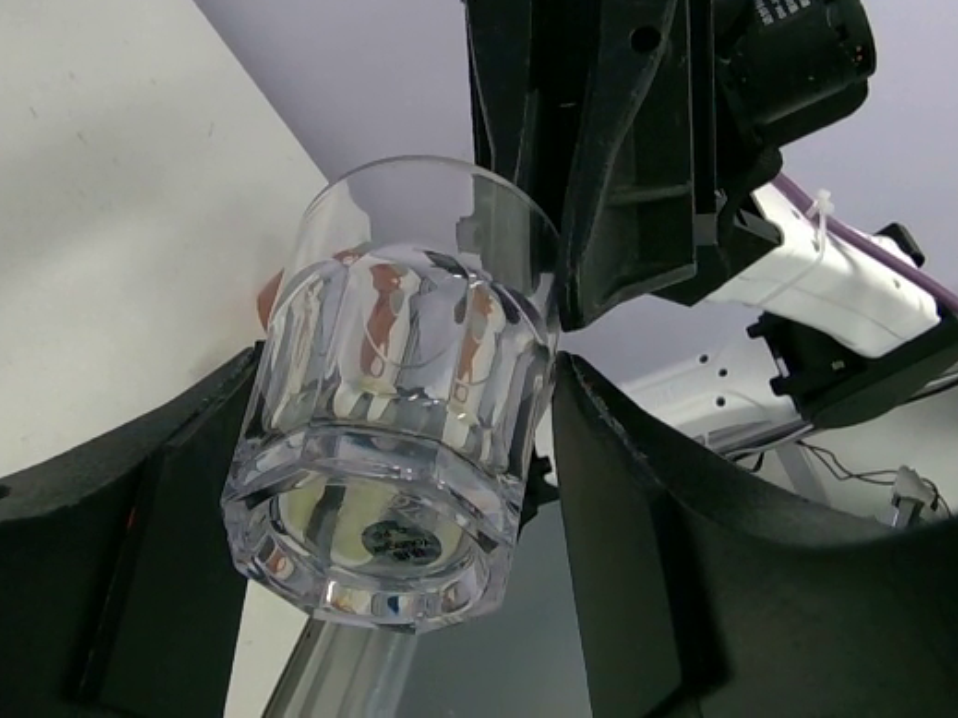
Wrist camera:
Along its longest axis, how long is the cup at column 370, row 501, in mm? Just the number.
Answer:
85
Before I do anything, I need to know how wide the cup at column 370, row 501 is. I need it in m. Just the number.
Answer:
0.049
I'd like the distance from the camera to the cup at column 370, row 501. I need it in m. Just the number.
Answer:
0.106
